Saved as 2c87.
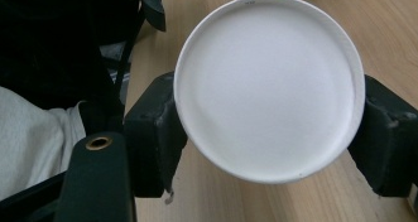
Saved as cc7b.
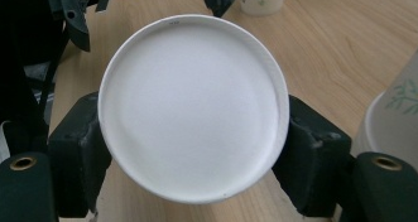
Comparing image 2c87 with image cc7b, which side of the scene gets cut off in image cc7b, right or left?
left
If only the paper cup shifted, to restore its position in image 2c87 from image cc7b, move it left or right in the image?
right
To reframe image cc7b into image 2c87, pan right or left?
left
